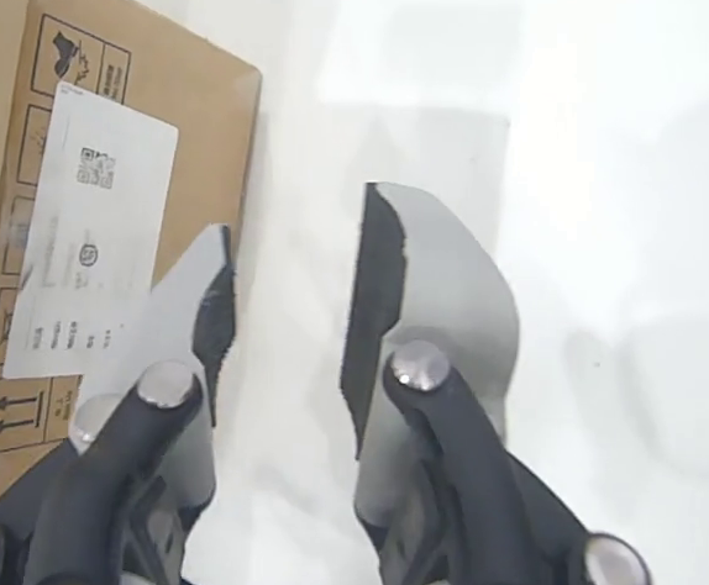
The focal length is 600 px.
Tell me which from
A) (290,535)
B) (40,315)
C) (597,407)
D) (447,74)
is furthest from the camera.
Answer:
(290,535)

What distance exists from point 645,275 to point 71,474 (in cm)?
24.4

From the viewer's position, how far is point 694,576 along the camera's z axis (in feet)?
0.82

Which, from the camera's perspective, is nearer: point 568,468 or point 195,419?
point 195,419

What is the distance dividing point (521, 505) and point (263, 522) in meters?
0.31

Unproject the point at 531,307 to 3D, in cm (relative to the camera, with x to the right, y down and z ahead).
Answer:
(8.0, 0.7, 28.0)

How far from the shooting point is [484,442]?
3.20 inches

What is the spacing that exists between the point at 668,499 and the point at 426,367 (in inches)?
8.43

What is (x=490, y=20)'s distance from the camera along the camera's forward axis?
0.941 ft

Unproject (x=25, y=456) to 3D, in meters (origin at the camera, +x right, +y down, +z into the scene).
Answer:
(-0.141, 0.071, 0.247)

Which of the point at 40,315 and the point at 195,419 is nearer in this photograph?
the point at 195,419

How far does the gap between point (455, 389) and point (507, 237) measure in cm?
20.9

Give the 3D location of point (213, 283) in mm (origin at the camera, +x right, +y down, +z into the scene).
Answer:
(-27, -2, 109)

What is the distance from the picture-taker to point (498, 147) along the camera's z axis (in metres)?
0.29

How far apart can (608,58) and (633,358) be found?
131 mm

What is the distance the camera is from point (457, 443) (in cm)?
8.0

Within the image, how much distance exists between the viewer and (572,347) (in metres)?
0.27

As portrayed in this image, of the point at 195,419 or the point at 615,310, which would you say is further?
the point at 615,310

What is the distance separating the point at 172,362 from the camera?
0.09 metres

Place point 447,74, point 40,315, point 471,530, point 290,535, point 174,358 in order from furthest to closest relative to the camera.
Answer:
point 290,535
point 447,74
point 40,315
point 174,358
point 471,530

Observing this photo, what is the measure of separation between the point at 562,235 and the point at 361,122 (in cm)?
12.2

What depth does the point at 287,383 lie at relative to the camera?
346 millimetres

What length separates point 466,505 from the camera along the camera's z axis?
0.07 meters
